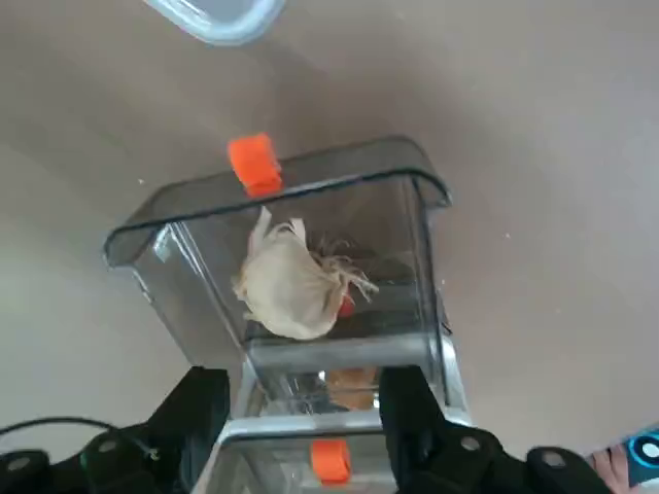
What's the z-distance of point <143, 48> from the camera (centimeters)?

Around 19.7cm.

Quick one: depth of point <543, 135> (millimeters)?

Around 209mm.

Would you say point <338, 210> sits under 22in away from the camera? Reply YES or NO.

YES.

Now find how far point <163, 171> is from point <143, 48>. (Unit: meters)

Around 0.066m.

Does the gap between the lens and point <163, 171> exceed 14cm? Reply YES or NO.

YES.

